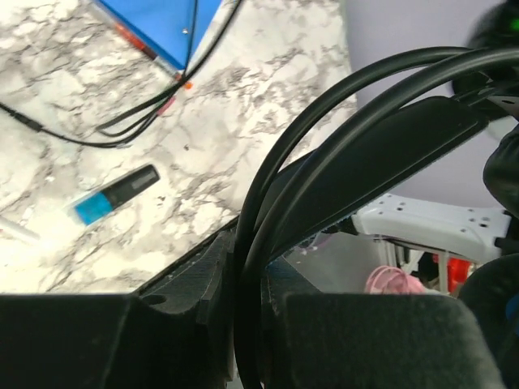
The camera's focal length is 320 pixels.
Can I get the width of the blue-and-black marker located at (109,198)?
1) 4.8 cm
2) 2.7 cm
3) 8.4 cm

2)

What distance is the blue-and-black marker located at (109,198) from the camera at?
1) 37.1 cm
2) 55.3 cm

1)

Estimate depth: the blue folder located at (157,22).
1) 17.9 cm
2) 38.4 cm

2)

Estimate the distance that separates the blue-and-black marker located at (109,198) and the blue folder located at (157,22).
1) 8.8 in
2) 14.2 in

1)

